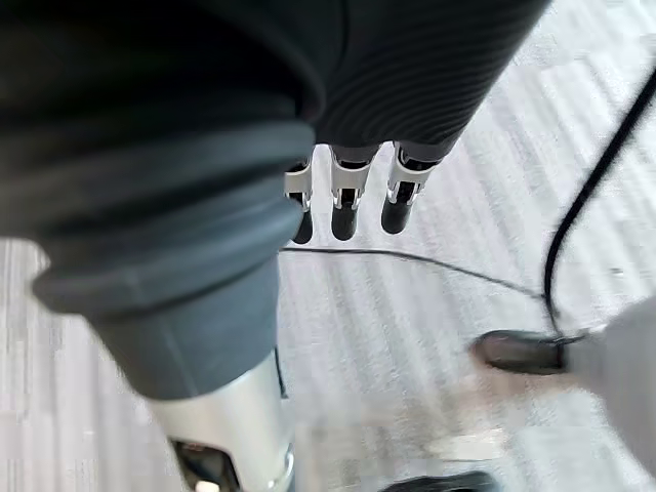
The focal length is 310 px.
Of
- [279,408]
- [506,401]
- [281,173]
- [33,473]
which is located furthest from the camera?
[33,473]

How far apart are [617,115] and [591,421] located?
0.516 metres

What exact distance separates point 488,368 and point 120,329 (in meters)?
0.587

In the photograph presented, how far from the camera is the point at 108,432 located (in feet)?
2.119

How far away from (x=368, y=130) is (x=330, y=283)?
51.9 centimetres

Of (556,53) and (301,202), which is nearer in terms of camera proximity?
(301,202)

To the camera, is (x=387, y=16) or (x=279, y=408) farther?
(x=279, y=408)

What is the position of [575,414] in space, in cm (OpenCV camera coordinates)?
(40.2, 24.7, 48.3)

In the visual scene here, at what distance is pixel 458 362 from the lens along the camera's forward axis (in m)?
0.529

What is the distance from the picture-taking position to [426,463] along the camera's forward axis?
0.507m

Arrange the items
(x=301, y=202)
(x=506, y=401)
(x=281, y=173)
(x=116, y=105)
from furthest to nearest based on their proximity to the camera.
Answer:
(x=506, y=401), (x=301, y=202), (x=281, y=173), (x=116, y=105)

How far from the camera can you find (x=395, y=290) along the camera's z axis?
56.9cm

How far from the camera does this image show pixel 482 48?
0.063 m

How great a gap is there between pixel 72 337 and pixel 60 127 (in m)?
0.895

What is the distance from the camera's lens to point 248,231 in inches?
2.39

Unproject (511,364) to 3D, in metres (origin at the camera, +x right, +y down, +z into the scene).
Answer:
(0.313, 0.174, 0.506)

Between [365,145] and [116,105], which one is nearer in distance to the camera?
[116,105]

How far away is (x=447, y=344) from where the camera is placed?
53.7 cm

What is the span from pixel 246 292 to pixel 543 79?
0.746 m

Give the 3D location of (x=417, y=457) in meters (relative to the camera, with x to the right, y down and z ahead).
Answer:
(0.161, 0.330, 0.511)

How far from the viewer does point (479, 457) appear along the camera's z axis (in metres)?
0.497

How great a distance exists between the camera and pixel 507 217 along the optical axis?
0.544 m

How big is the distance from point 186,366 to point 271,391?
2.5cm
